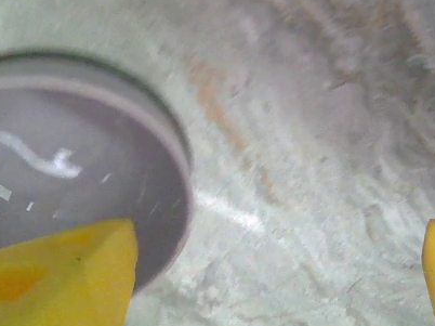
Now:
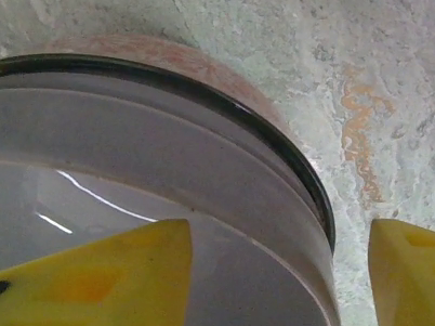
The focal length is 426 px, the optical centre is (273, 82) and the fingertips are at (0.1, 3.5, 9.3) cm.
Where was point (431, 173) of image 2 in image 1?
[268, 116]
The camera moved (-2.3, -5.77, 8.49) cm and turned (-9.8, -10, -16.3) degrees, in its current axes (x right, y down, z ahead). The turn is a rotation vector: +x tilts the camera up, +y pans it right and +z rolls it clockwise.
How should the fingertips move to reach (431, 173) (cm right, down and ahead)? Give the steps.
In image 1: (268, 116)
Lens distortion: small
Without the rotation = (268, 116) rotated by (9.8, 10, 16.3) degrees = (343, 52)
Shift in y = 52 - 173 = -121 px
Pixels from centre = 52 - 82 = -30 px
Depth = (focal length × move down - pixels from centre × move ahead) / shift = (426 × (-5.77) - (-30) × 8.49) / (-121) = (-2458.02 - (-254.7)) / (-121) = -2203.32 / (-121) = 18.2 cm
Right of the camera = (x - centre x) × depth / focal length = (431 - 273) × 18.2 / 426 = 6.8 cm
Down from the camera = (y - centre y) × depth / focal length = (173 - 82) × 18.2 / 426 = 3.9 cm
From the fingertips = (right, down, depth) - fingertips = (6.8, 3.9, 18.2) - (0.1, 3.5, 9.3) = (6.7, 0.4, 8.9) cm
Between the fingers? no
